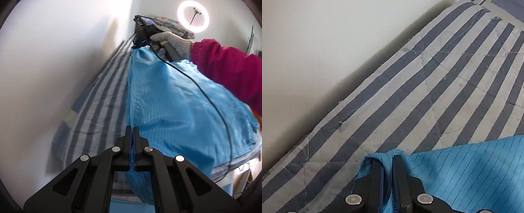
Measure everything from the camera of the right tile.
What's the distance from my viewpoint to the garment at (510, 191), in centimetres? 11.3cm
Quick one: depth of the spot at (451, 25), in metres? 0.229m
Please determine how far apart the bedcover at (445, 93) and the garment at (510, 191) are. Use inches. 4.0in
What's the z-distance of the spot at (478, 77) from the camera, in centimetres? 18.9cm
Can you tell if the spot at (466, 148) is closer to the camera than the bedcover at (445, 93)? yes
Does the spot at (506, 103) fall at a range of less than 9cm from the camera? no
